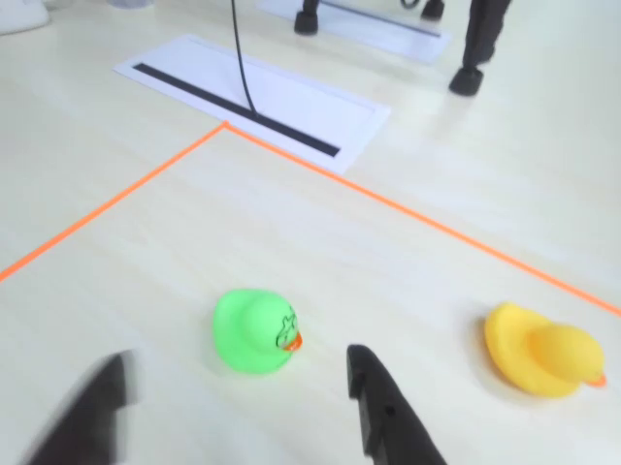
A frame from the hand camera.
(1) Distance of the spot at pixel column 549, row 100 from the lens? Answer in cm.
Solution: 47.2 cm
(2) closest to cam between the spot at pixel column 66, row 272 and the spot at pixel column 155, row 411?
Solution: the spot at pixel column 155, row 411
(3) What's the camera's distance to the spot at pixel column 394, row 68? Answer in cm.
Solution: 52.0 cm
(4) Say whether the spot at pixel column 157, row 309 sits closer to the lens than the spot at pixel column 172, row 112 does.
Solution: yes
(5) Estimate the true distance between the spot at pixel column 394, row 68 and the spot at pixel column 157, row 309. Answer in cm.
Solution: 49.8 cm
